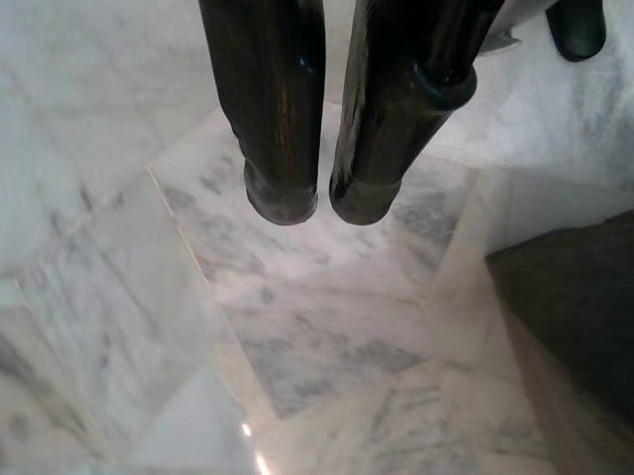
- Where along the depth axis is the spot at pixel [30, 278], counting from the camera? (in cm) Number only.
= 70.4
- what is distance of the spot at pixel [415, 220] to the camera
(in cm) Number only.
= 63.8
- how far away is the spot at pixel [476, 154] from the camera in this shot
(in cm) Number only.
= 61.7
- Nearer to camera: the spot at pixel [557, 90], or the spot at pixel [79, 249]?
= spot at pixel [557, 90]
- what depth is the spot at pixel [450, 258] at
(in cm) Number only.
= 64.4
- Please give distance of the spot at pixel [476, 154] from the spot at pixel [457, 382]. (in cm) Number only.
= 38.9
